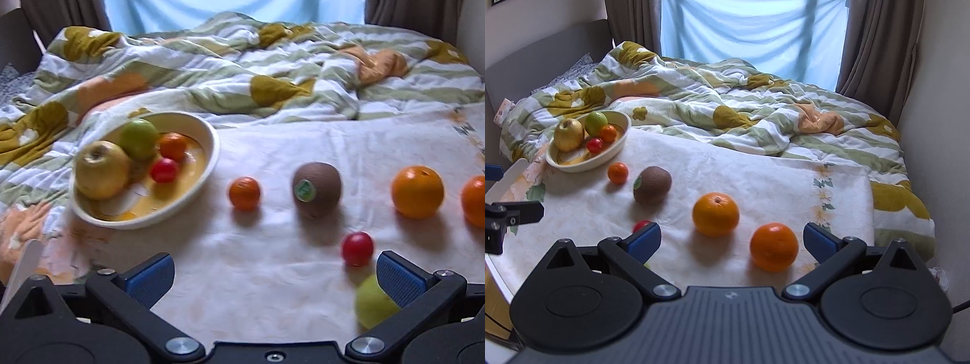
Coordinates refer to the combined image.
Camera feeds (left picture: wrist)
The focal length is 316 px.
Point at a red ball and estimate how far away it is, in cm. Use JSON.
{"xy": [357, 247], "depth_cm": 26.4}
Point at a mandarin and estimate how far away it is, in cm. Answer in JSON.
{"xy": [245, 192], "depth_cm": 31.3}
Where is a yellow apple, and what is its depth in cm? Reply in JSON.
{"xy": [102, 169], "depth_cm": 30.9}
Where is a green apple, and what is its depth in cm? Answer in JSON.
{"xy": [139, 137], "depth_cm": 35.9}
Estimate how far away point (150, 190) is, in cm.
34.8
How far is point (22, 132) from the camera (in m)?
0.737
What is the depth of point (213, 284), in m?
0.270
